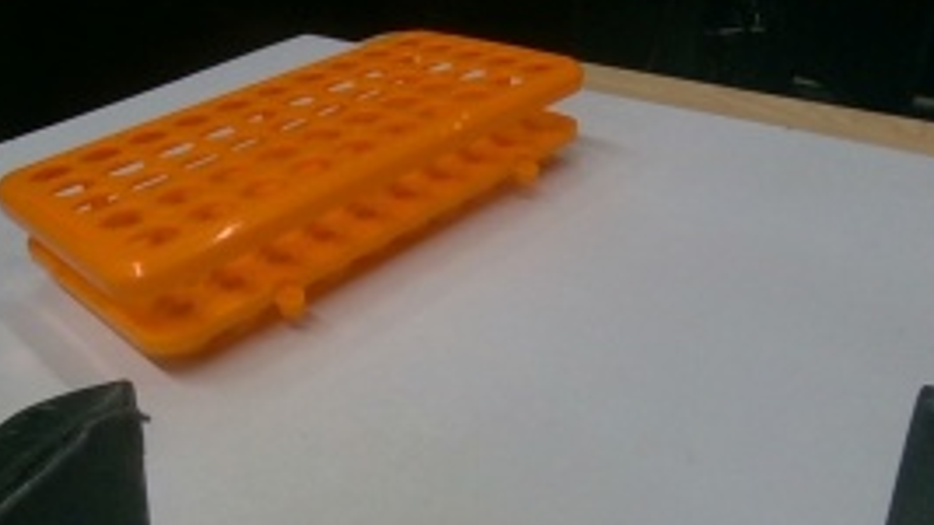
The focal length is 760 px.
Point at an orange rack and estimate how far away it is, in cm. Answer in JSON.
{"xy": [222, 204], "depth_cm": 27.3}
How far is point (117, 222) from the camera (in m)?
0.274
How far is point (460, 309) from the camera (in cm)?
29.0
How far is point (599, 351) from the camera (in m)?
0.262
